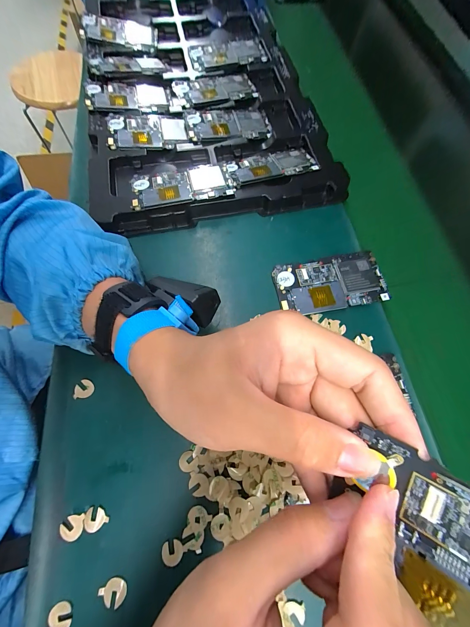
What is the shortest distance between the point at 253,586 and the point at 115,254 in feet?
0.753

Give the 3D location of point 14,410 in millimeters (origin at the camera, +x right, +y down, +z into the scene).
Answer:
(-238, 104, 278)

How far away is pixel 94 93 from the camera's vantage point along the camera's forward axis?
377 millimetres

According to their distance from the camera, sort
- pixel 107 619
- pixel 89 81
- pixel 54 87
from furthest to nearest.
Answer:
pixel 54 87 > pixel 89 81 > pixel 107 619

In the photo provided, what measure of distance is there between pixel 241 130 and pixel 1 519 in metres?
0.545

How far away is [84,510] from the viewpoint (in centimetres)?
21.9

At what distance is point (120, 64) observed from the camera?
408 mm

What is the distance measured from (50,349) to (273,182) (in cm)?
40.9

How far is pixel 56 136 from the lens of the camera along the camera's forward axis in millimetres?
1371

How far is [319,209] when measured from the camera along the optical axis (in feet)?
1.116

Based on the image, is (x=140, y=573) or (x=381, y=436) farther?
(x=140, y=573)

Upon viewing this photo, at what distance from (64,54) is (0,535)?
50.95 inches

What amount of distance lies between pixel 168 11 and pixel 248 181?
0.443 metres

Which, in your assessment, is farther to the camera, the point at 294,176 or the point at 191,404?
the point at 294,176

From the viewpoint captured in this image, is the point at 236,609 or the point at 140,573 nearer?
the point at 236,609

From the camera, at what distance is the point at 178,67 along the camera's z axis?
43.9 centimetres

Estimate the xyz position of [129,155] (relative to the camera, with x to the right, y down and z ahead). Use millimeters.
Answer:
(-144, -215, 350)

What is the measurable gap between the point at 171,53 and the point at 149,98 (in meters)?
0.116

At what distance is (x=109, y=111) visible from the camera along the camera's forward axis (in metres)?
0.366

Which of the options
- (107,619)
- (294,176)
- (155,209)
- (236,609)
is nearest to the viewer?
(236,609)

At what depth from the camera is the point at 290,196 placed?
1.082ft

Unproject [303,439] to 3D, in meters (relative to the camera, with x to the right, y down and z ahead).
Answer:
(0.029, 0.054, 0.110)

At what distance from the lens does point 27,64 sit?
0.836 meters
